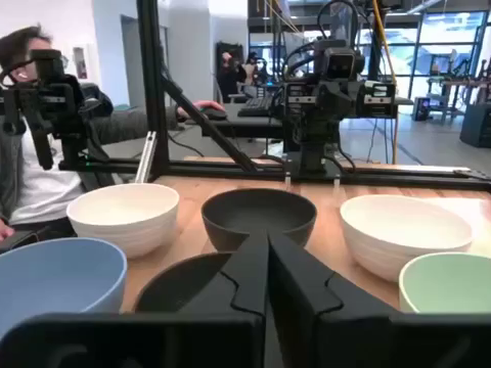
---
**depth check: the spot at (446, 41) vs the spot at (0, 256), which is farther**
The spot at (446, 41).

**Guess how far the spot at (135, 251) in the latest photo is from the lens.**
42.1 cm.

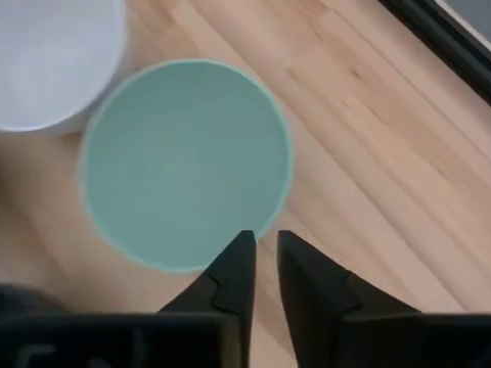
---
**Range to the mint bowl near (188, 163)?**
27.9 cm.

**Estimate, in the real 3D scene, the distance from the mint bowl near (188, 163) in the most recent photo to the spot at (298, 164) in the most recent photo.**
9.7 cm.

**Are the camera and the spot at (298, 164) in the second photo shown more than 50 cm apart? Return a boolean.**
False

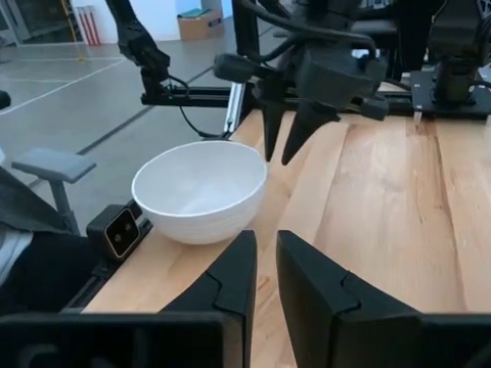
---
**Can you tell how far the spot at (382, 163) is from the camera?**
47.5 cm.

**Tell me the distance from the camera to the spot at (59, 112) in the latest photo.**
315.1 cm.

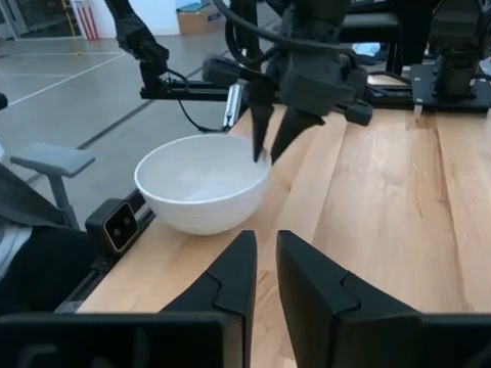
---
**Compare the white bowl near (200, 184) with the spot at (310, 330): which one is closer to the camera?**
The spot at (310, 330).

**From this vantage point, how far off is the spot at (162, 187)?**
38.4 cm.

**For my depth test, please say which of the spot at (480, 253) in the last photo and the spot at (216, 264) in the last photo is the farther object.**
The spot at (480, 253) in the last photo.

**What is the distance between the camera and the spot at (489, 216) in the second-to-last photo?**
36.9 cm.

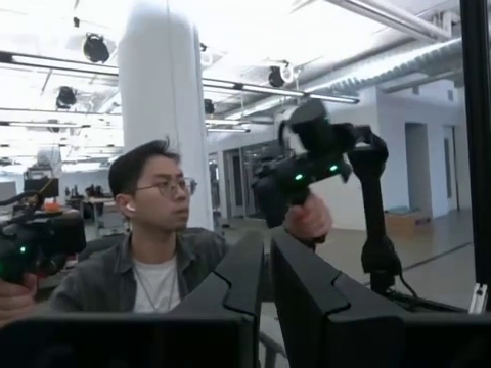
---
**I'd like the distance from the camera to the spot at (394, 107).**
555.8 cm.

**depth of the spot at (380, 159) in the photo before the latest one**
47.3 cm.

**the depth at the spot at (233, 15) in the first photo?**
479.0 cm.

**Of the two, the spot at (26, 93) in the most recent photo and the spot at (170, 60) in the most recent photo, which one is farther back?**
The spot at (26, 93) in the most recent photo.

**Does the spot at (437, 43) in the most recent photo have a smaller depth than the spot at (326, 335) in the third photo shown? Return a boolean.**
False

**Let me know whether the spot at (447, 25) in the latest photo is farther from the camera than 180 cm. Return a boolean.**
True

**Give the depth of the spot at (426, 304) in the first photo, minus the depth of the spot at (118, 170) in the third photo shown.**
-183.4 cm.

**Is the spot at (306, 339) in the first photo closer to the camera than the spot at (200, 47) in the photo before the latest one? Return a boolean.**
True

